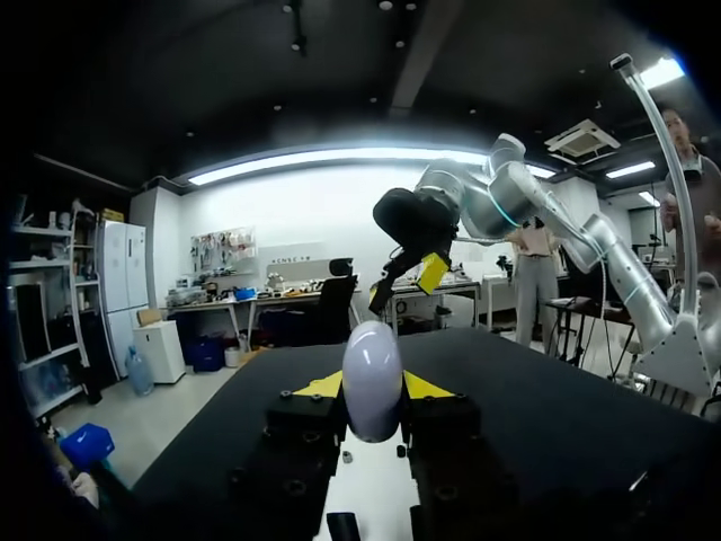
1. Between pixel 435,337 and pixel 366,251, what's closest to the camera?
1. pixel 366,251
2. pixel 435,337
2
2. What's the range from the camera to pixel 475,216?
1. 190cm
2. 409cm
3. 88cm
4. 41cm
4
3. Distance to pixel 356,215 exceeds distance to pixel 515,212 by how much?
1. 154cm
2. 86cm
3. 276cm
3
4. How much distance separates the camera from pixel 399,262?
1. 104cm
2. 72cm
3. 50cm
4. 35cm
4
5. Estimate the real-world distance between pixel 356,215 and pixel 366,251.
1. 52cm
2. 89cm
1
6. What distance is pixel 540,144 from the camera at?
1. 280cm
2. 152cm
1
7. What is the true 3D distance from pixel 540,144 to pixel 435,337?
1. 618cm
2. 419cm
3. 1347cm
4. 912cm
2
